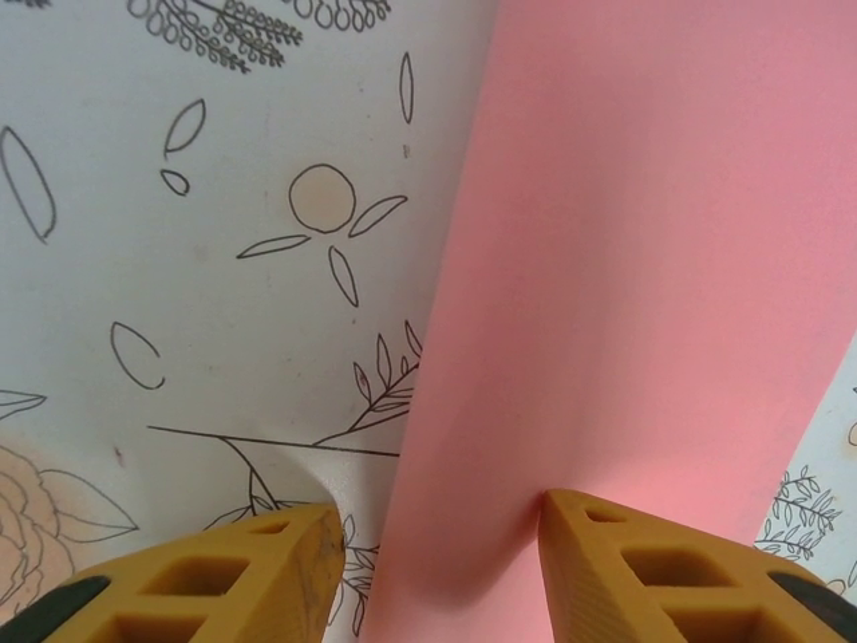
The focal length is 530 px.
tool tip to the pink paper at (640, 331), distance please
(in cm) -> 4.9 centimetres.
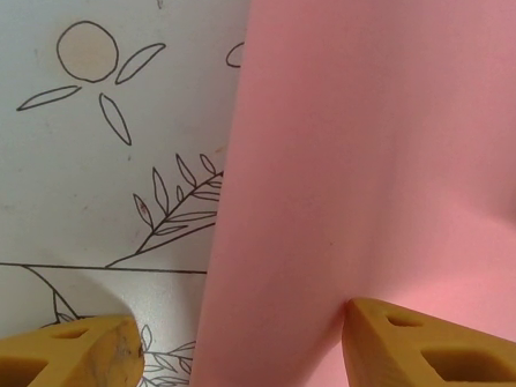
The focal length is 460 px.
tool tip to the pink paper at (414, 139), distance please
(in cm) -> 5.1 centimetres.
